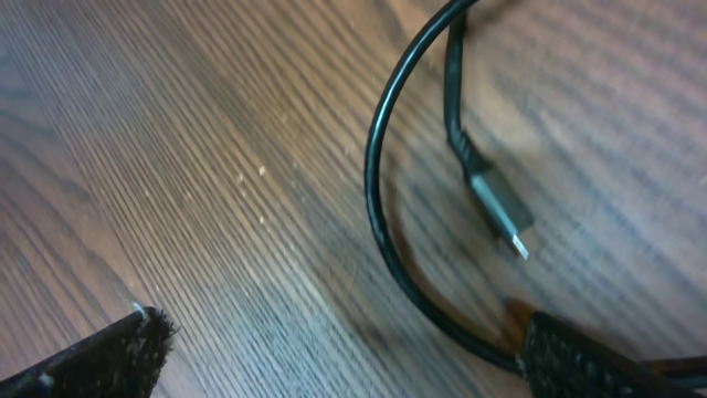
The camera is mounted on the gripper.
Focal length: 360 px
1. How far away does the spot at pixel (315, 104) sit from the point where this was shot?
Maybe 138 millimeters.
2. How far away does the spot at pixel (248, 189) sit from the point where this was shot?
Maybe 145 millimeters.
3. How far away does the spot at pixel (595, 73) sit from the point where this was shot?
Maybe 108 millimeters.
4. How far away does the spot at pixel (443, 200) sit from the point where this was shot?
Maybe 120 millimeters.
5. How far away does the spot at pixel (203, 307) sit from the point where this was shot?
Maybe 148 millimeters.
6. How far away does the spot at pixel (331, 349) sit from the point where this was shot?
Maybe 129 millimeters.
